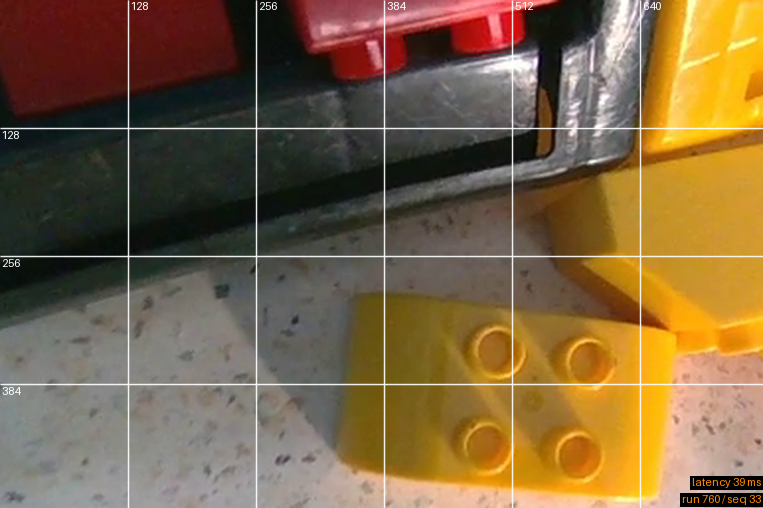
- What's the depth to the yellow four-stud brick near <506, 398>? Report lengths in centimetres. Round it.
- 13 cm
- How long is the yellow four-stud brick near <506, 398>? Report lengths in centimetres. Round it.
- 6 cm
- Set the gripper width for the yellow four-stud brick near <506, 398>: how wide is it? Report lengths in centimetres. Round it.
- 3 cm
